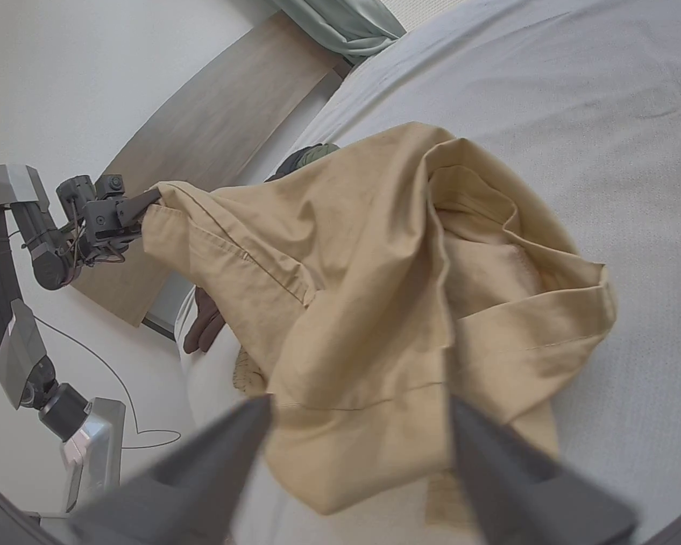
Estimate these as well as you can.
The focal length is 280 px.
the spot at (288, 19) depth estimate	1004 millimetres.
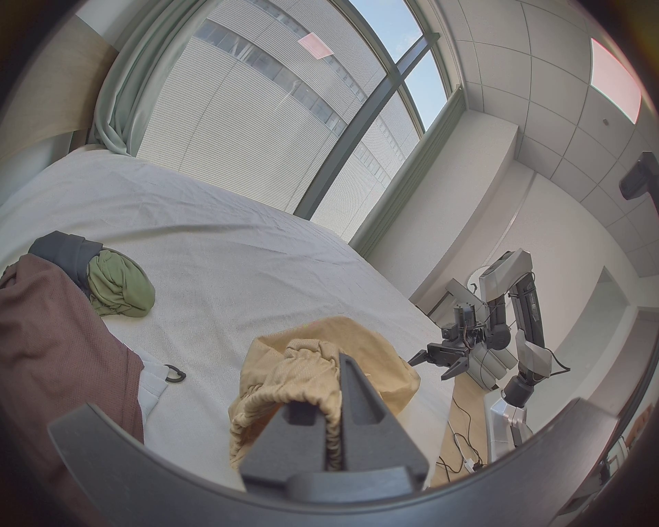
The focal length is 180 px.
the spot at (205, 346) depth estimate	222 millimetres.
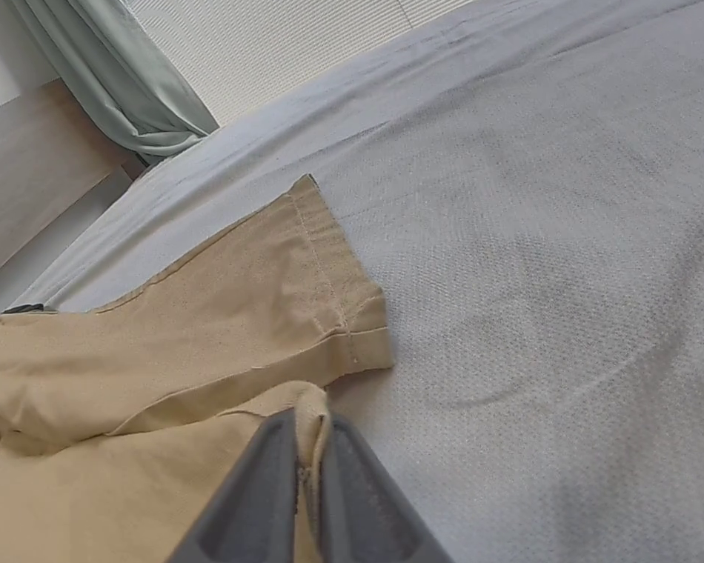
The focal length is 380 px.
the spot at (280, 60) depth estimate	1057 millimetres.
